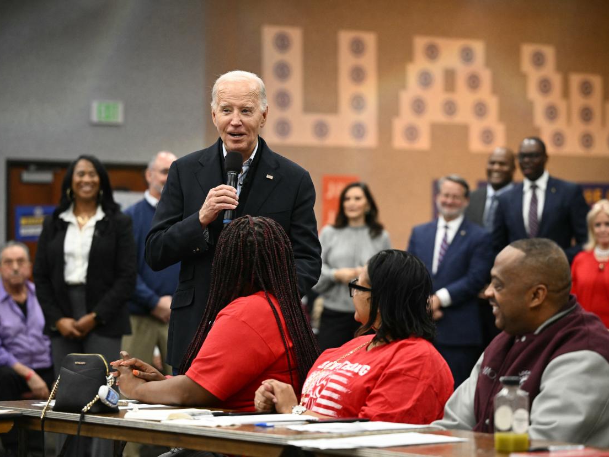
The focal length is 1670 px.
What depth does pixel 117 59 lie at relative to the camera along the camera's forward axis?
14.0 meters

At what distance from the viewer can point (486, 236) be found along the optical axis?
9741mm

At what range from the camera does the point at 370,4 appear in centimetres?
1540

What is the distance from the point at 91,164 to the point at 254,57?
21.1 feet

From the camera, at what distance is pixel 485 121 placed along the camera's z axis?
16035mm

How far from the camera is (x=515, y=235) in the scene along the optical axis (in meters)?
9.70

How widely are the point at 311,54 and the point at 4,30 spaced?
2955mm

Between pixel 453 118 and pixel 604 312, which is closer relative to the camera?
pixel 604 312

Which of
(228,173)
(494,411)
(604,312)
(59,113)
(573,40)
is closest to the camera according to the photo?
(494,411)

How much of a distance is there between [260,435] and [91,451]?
4.52 metres

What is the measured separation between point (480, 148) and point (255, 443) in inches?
505

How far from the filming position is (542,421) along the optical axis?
350cm

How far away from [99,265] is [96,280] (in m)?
0.08

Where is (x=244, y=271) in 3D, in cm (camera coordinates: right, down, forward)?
(-17, 12, 460)

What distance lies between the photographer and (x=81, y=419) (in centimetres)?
403

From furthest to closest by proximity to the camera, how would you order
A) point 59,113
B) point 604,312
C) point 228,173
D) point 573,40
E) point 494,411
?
point 573,40
point 59,113
point 604,312
point 228,173
point 494,411

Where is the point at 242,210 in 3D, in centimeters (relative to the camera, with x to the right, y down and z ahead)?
(-20, -6, 536)

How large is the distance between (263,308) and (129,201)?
375 inches

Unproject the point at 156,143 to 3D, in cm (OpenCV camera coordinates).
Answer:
(-125, -72, 1417)

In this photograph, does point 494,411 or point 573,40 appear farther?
point 573,40

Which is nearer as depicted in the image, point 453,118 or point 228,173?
point 228,173

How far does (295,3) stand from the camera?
15.0 metres

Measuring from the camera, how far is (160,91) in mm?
14202
